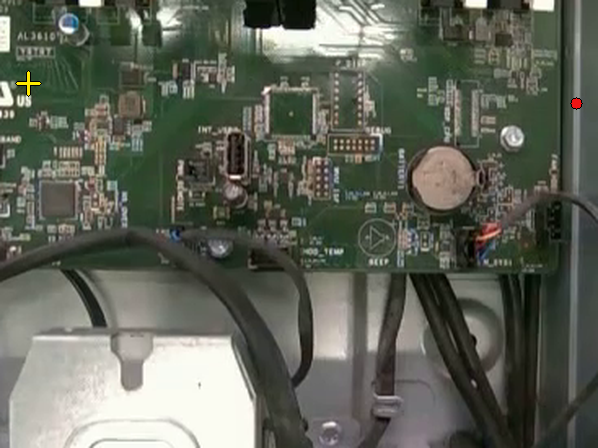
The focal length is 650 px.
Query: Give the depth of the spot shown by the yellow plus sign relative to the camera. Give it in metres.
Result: Looks like 0.209 m.
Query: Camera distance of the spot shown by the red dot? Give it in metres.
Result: Roughly 0.204 m from the viewpoint.
